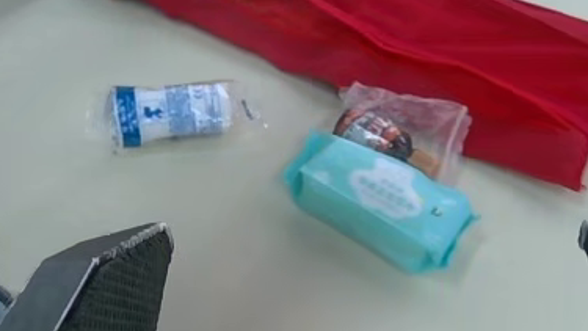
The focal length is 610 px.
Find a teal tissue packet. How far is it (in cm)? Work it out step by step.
Position in the image: (366, 193)
Edges: (302, 153), (455, 244)
Size in pixels = √((455 − 302)² + (244 − 153)²) = 178 px
Physical size ≈ 9.3 cm
Distance from the camera = focal length × physical size ÷ size in pixels = 610 × 9.3 ÷ 178 = 31.9 cm
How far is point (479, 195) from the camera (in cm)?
33.5
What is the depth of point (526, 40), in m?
0.41
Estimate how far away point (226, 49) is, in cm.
40.4
